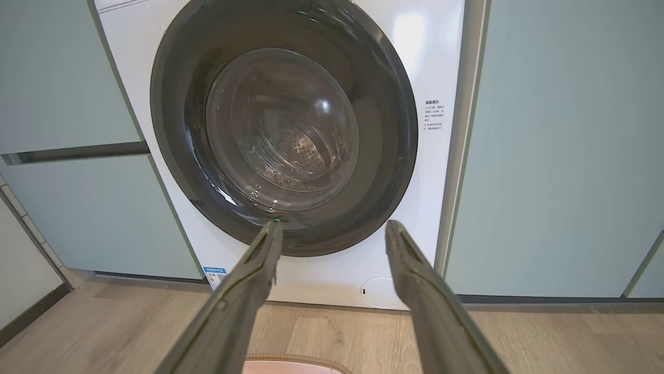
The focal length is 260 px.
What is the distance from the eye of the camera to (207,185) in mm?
552

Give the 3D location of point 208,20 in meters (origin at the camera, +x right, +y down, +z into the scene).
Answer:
(-0.192, -0.260, 0.397)

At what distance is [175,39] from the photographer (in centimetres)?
41.1

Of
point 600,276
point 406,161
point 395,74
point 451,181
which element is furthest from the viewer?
point 600,276

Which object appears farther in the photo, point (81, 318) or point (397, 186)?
point (81, 318)

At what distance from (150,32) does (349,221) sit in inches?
19.63

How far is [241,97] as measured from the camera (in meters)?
0.489

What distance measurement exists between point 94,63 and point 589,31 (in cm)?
87.8

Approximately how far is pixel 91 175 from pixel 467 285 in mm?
982

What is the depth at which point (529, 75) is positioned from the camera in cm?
40.6

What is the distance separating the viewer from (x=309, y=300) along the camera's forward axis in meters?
0.700

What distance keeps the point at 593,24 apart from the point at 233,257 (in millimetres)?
846

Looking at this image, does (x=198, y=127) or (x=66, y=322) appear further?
(x=66, y=322)

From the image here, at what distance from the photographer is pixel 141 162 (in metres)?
0.585

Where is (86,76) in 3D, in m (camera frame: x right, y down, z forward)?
(-0.501, -0.224, 0.504)

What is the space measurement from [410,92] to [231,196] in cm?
41.9

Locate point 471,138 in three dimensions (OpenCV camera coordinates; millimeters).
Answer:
(255, -85, 460)

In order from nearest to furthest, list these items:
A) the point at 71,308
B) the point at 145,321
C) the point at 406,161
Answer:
1. the point at 406,161
2. the point at 145,321
3. the point at 71,308

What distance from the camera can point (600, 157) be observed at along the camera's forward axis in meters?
0.448

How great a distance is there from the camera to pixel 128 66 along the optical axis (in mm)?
470

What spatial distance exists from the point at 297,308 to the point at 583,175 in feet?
2.411

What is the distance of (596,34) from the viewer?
0.371m
